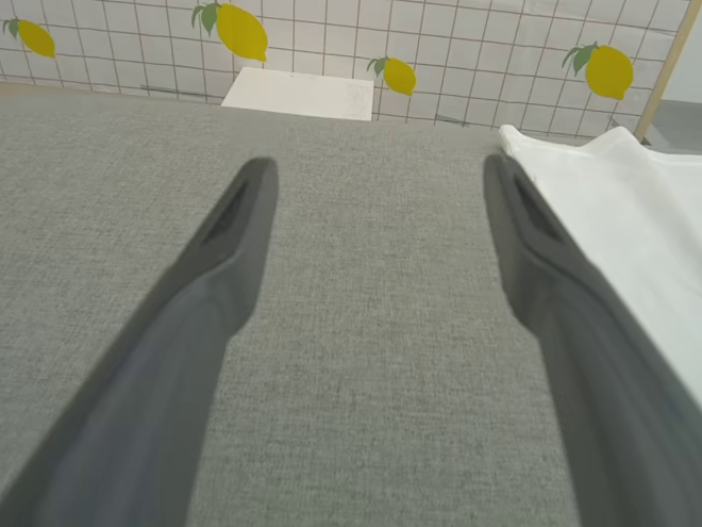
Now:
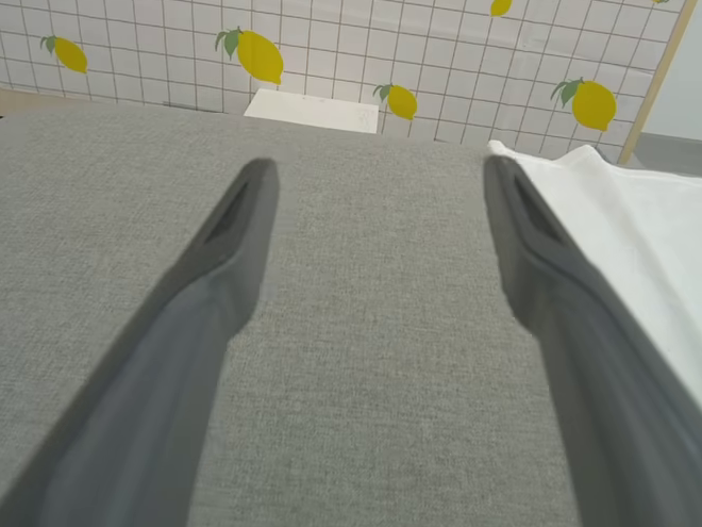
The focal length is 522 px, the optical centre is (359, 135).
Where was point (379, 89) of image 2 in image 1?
[373, 63]
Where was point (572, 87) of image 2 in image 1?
[585, 53]
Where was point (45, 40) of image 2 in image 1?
[7, 24]
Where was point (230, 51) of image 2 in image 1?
[208, 27]
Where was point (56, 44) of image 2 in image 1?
[20, 27]
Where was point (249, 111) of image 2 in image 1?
[233, 92]
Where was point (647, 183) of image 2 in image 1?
[694, 170]
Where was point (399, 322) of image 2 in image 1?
[389, 392]
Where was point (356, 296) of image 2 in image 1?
[332, 354]
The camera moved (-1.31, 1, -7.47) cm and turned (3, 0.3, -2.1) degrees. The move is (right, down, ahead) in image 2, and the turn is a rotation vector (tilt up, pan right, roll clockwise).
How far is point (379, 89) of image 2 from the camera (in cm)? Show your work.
Same point in image 1: (373, 63)
Lens distortion: small
Without the rotation = (373, 63) rotated by (-3, -0.3, 2.1) degrees = (372, 91)
Shift in x = 372 − 379 = -7 px, too small to triangulate
Depth by eye ≈ 93.1 cm
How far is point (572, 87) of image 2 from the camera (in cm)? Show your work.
Same point in image 1: (585, 53)
Lens distortion: small
Without the rotation = (585, 53) rotated by (-3, -0.3, 2.1) degrees = (583, 89)
Shift in x = 583 − 572 = 11 px
Pixels from centre = 583 − 359 = 224 px
Depth = (focal length × move right − pixels from centre × move ahead) ÷ shift = (522 × (-1.31) − 224 × (-7.47)) ÷ 11 = (-683.82 − (-1673.28)) ÷ 11 = 989.46 ÷ 11 = 90.0 cm
